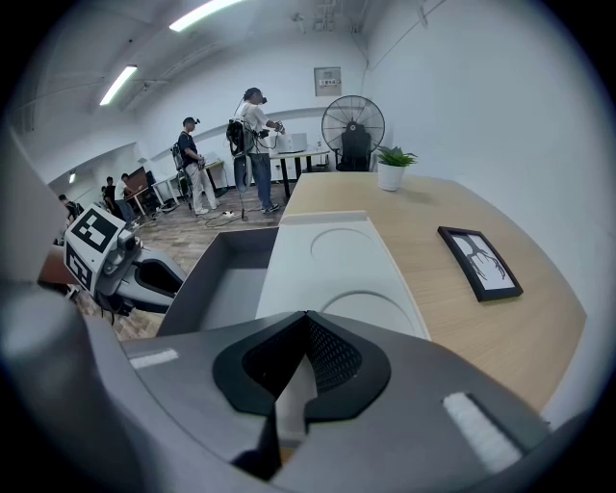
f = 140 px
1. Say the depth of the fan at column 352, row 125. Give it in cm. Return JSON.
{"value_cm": 180.1}
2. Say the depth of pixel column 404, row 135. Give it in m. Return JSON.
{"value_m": 1.186}
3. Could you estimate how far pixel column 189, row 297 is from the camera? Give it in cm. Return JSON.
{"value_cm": 15.7}
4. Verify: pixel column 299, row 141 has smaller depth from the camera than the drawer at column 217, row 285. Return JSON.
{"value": false}
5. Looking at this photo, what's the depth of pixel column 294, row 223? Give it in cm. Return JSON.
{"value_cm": 22.3}
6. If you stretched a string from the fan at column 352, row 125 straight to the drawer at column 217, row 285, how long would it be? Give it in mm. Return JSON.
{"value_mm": 2551}
